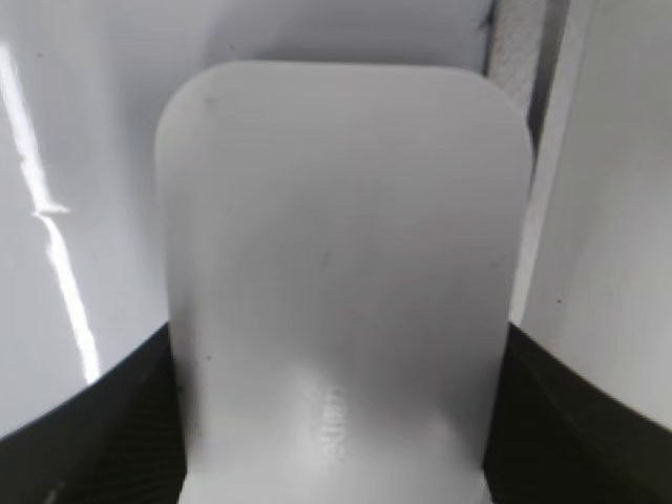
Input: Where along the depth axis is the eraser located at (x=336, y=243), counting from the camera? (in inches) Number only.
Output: 3.6
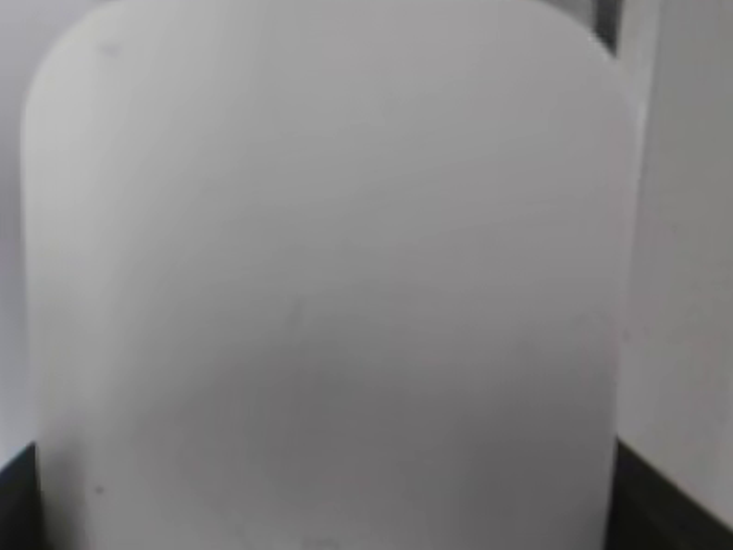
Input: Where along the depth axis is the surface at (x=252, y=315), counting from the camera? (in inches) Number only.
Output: 3.6
